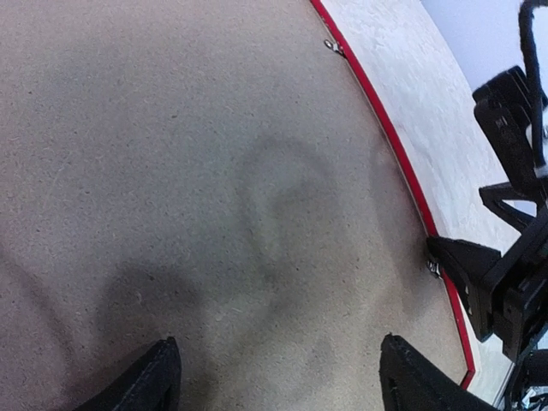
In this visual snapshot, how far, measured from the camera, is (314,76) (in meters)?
0.176

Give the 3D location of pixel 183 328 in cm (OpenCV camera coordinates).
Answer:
(-3.2, 4.3, 9.8)

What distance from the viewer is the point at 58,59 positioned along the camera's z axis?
0.317 feet

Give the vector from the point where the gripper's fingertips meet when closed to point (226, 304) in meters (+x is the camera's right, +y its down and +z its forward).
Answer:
(-0.019, -0.014, 0.015)

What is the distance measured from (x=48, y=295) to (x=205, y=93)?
10.5 cm

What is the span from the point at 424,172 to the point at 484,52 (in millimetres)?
459

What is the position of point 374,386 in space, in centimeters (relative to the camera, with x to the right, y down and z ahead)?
(5.5, 9.9, 14.0)

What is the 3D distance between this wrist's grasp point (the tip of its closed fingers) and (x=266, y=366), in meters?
0.022

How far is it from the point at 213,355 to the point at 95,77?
4.81 inches

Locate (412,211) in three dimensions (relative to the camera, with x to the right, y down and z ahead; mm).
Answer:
(96, 3, 198)

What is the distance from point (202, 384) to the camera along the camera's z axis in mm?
96

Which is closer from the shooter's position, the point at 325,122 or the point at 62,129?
the point at 62,129

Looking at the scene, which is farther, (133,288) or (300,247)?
(300,247)

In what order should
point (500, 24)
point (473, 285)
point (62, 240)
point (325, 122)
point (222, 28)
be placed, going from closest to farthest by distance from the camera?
point (62, 240) → point (473, 285) → point (222, 28) → point (325, 122) → point (500, 24)

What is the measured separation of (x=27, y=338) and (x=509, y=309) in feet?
0.639

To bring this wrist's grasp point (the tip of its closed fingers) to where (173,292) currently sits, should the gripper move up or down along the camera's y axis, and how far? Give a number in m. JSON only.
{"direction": "up", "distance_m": 0.020}

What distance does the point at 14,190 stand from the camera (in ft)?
0.261

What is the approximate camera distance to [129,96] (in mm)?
109

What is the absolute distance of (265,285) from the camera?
0.120 metres

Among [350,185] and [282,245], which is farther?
[350,185]

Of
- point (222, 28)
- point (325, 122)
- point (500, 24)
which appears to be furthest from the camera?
point (500, 24)

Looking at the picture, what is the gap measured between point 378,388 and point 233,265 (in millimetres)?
111

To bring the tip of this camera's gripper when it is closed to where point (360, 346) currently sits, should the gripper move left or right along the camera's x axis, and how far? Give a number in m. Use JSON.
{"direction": "right", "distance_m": 0.043}

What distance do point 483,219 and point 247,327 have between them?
332 mm

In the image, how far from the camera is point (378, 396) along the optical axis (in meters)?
0.140

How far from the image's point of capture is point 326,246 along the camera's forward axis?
144mm

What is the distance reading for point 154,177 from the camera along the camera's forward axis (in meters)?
0.107
